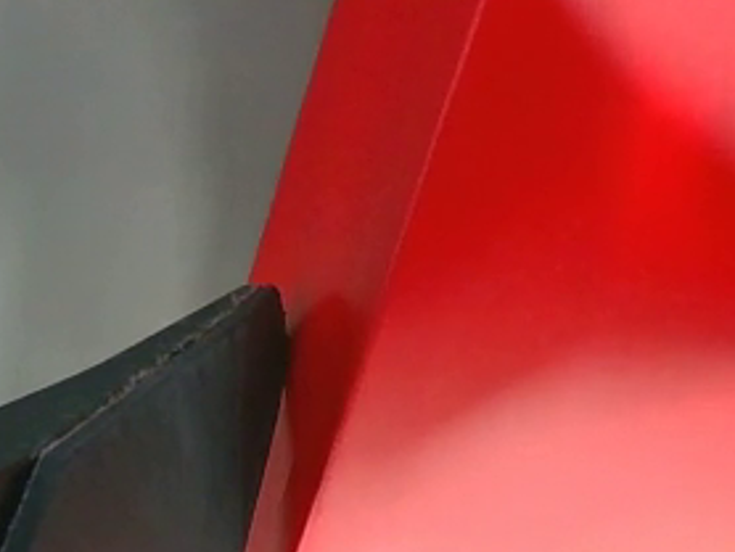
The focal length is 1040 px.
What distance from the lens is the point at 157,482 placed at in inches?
4.56

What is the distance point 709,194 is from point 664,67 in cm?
1.8

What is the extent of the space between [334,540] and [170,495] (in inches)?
0.88

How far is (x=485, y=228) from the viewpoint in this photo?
0.393 ft

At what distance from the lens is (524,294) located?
12.4 cm

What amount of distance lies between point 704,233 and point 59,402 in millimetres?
76

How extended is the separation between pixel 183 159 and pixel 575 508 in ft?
0.271

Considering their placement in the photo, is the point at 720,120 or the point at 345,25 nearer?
the point at 720,120

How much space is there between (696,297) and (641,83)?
0.030 m

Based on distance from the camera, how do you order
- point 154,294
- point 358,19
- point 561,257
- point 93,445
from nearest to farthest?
point 93,445 → point 561,257 → point 358,19 → point 154,294

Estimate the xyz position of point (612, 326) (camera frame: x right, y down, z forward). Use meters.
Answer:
(0.031, 0.006, 0.128)

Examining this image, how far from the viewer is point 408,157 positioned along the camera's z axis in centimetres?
12.0

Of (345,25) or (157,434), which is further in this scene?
(345,25)

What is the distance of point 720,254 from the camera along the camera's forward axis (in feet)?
0.419

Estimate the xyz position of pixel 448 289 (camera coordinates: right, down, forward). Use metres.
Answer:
(0.010, 0.001, 0.122)

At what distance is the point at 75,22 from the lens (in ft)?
0.523

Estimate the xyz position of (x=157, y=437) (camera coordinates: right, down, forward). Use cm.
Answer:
(-2.1, 1.6, 11.5)

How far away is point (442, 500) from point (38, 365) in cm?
8.1

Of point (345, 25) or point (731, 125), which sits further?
point (345, 25)

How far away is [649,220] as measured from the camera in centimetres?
12.4

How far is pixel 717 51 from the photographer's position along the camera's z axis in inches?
4.62

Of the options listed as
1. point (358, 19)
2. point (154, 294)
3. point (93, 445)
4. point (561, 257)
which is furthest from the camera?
point (154, 294)

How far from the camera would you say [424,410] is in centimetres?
12.7
